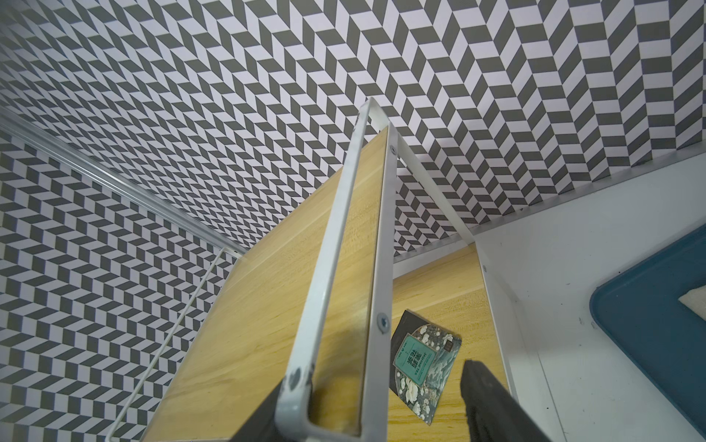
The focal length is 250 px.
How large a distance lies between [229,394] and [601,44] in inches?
19.46

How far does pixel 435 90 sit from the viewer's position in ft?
1.159

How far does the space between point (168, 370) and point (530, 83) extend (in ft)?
3.090

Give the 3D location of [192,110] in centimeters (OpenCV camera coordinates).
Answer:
(-31.9, -20.2, 44.7)

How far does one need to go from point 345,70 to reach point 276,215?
1.316ft

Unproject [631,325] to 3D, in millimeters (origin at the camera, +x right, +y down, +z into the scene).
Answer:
(303, 102, 282)

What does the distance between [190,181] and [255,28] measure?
16.58 inches

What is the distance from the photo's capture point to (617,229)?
0.345 metres

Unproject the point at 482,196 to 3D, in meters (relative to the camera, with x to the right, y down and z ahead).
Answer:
(0.219, -0.059, 0.471)

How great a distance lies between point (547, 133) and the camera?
368mm

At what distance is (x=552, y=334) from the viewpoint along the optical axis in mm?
329

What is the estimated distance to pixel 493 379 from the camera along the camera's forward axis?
3.18 inches

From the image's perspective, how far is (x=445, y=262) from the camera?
302 mm

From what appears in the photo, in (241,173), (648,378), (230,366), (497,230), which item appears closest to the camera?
(230,366)

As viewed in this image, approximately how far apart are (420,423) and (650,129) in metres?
0.462

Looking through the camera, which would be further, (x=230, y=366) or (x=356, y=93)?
(x=356, y=93)

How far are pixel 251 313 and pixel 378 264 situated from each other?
147mm

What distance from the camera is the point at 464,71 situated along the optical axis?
32.9cm

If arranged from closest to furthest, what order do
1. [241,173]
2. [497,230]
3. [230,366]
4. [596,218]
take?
[230,366] < [596,218] < [497,230] < [241,173]

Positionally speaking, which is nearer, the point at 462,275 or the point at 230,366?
the point at 230,366

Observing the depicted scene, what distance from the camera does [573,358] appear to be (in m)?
0.303

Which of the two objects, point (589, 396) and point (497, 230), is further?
point (497, 230)

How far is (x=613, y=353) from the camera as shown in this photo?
0.926 ft
